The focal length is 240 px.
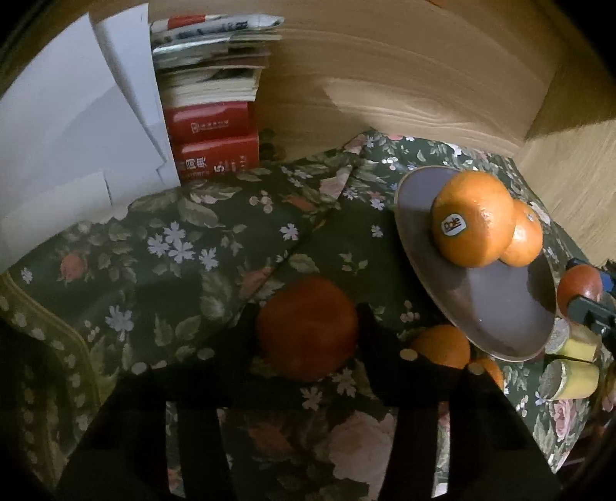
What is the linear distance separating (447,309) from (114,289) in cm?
20.0

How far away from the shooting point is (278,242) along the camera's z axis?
142 mm

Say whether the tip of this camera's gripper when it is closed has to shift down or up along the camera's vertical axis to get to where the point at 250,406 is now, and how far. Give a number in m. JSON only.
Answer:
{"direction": "down", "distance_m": 0.042}

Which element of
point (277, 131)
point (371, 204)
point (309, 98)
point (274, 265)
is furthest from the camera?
point (277, 131)

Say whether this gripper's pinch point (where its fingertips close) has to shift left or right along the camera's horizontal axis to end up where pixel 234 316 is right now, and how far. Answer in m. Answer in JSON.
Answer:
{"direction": "left", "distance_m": 0.040}

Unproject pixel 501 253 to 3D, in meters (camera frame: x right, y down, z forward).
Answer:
(0.127, 0.003, 0.118)

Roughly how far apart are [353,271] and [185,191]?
114 millimetres

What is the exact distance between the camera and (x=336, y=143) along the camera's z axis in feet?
0.885

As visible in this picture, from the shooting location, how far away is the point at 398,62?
197 millimetres

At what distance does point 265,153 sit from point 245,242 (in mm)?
122

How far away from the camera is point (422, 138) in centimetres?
27.1

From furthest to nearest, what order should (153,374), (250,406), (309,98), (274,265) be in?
(309,98) > (274,265) > (250,406) > (153,374)

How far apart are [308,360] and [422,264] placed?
0.094 m

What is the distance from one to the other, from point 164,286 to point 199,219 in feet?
0.147

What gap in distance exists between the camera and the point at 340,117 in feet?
0.828

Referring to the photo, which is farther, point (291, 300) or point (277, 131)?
point (277, 131)

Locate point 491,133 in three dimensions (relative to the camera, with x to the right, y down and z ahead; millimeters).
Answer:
(324, -205, 289)

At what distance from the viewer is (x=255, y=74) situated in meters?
0.122

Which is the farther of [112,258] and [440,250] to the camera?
[440,250]

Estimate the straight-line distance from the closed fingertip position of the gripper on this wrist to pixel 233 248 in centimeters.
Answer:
5.7

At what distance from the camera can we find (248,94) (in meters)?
0.128

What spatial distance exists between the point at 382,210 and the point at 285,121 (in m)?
0.159

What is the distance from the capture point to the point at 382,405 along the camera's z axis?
0.103 meters

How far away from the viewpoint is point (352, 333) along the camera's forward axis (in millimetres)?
95

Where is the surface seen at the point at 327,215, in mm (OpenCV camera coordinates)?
(13, -24, 168)

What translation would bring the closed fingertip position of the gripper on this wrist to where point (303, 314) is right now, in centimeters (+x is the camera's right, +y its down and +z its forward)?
(-0.2, -0.9, -3.8)

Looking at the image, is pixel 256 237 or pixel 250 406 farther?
pixel 256 237
